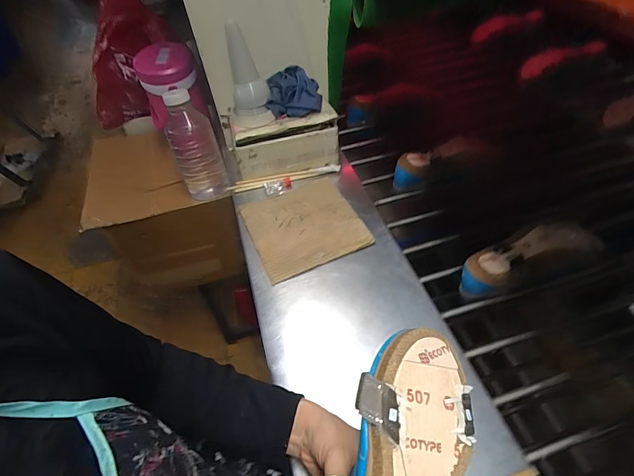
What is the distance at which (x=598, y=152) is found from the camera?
76.6cm

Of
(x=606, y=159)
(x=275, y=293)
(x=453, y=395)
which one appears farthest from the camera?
(x=606, y=159)

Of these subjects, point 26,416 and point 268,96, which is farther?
point 268,96

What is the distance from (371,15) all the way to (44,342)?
73.8cm

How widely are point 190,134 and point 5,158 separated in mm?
2225

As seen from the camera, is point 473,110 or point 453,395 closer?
point 453,395

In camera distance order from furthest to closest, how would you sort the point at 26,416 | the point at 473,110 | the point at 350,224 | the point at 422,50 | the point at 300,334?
the point at 422,50
the point at 473,110
the point at 350,224
the point at 300,334
the point at 26,416

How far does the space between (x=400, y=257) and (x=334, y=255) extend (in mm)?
104

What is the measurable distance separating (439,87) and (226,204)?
64.3 centimetres

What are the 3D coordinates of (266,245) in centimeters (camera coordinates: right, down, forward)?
(-8.2, 1.2, 57.6)

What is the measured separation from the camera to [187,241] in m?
0.855

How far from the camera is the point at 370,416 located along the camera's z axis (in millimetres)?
243

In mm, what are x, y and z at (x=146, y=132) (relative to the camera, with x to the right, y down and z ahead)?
(-454, -281, 945)

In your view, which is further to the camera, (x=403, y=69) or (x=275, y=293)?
(x=403, y=69)

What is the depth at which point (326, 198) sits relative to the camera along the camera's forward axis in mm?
638

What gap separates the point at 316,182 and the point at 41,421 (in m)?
0.555

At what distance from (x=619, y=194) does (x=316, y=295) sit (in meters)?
0.630

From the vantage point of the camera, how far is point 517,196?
658mm

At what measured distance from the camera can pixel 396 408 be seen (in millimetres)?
246

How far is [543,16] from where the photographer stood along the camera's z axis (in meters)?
1.120

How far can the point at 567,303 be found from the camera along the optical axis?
2.495 ft

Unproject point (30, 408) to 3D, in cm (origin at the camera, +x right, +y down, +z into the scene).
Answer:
(-14.8, 8.8, 18.4)

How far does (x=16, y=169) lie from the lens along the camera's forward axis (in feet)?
6.985
